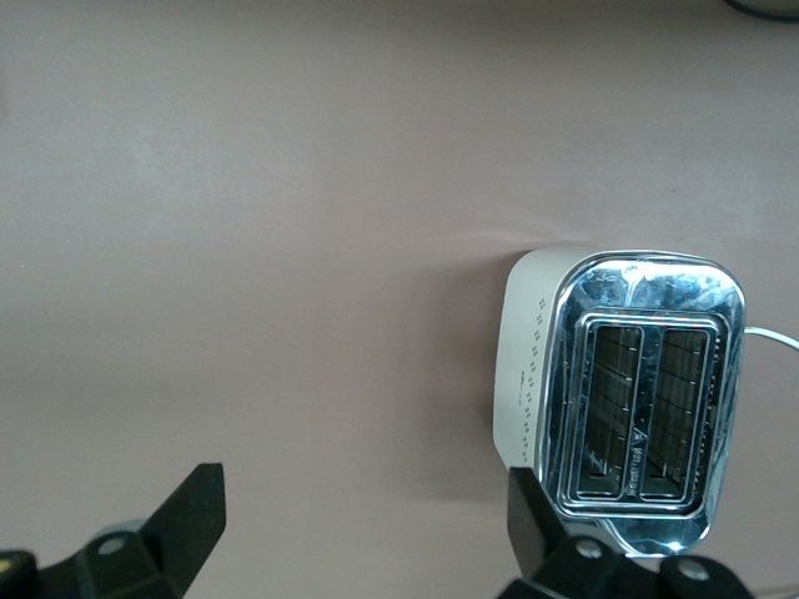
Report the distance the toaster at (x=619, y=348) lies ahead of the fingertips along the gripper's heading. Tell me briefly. Something like 21.9 centimetres.
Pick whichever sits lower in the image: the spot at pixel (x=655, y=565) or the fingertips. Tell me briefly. The spot at pixel (x=655, y=565) is lower in the image.
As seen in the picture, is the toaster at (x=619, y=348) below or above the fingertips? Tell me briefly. The toaster at (x=619, y=348) appears above the fingertips in the picture.
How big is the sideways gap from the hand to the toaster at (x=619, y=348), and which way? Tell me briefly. From here, 18.6 centimetres to the right.
